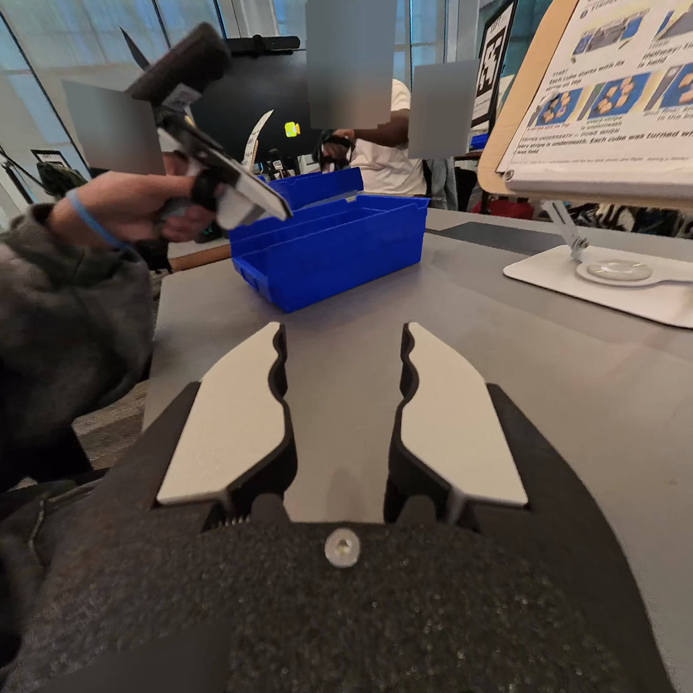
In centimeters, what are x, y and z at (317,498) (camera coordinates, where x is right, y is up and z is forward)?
(-1.9, -10.1, 19.3)

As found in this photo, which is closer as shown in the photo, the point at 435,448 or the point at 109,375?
the point at 435,448

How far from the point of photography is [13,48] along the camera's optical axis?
10.511ft

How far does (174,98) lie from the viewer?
0.935ft

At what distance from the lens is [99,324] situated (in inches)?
12.91

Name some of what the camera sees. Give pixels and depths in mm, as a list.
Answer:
- instruction board (600, 112): 285 mm
- grey sleeve (67, 318): 308 mm
- table (487, 337): 312 mm

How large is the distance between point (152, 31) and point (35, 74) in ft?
4.664

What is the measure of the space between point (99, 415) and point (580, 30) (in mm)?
1997

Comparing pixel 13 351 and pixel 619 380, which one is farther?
pixel 13 351

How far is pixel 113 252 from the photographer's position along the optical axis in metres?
0.329

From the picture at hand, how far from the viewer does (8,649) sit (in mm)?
186

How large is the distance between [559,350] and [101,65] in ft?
18.526

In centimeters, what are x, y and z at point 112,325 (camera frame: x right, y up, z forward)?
(-26.9, 2.5, 33.5)

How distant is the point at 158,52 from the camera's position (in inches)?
140.24

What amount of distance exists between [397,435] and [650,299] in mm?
407

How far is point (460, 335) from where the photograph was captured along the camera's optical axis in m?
0.321

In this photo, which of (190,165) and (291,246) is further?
(291,246)

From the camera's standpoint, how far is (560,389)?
0.238 m
